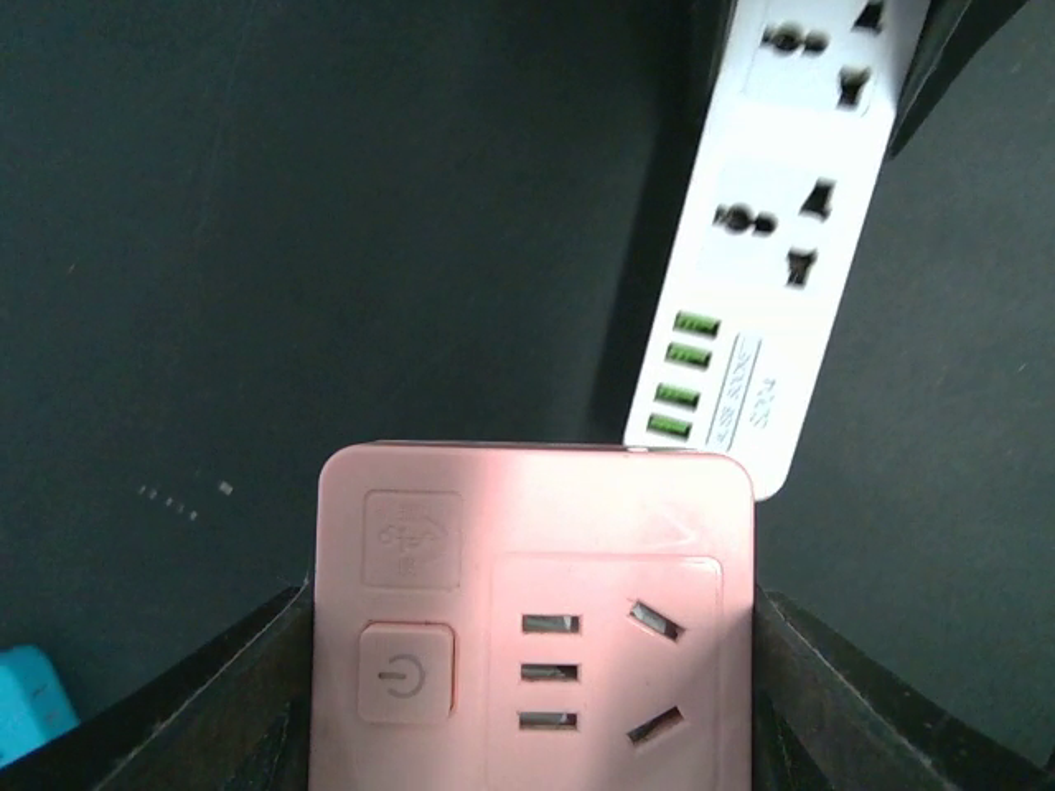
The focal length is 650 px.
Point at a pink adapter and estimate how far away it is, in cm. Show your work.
Position in the image: (533, 610)
Opposite edges: (316, 616), (751, 622)
Size in pixels = sqrt((751 - 316)^2 + (622 - 616)^2) = 435 px
True size ≈ 5.8 cm
Depth = focal length * true size / size in pixels = 650 * 5.8 / 435 = 8.7 cm
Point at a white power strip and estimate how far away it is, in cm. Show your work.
Position in the image: (803, 102)
Opposite edges: (685, 203), (853, 252)
Size in pixels = sqrt((853 - 685)^2 + (252 - 203)^2) = 175 px
True size ≈ 4.9 cm
Depth = focal length * true size / size in pixels = 650 * 4.9 / 175 = 18.2 cm
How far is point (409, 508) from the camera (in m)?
0.09
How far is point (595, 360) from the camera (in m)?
0.23
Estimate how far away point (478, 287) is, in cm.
23.5
